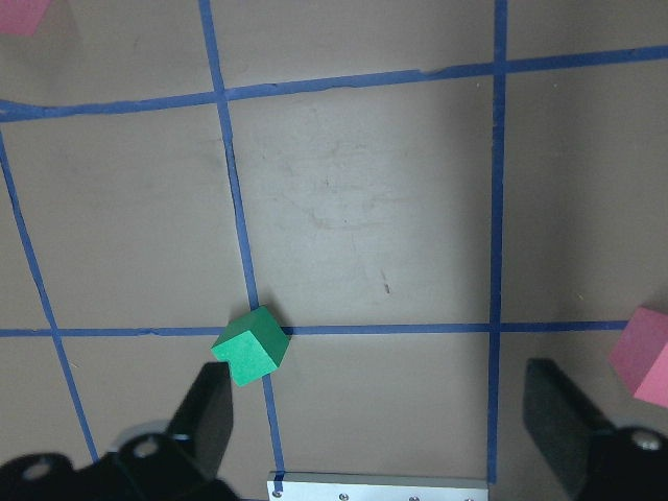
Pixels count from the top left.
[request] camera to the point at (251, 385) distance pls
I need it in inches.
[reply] 21.3 in
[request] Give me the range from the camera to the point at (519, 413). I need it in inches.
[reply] 20.0 in
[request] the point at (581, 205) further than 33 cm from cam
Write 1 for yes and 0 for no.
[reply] 1
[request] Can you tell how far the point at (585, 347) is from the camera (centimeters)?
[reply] 47.1 cm
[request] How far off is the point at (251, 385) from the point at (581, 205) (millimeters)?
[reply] 382 mm
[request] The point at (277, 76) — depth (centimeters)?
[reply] 42.2 cm
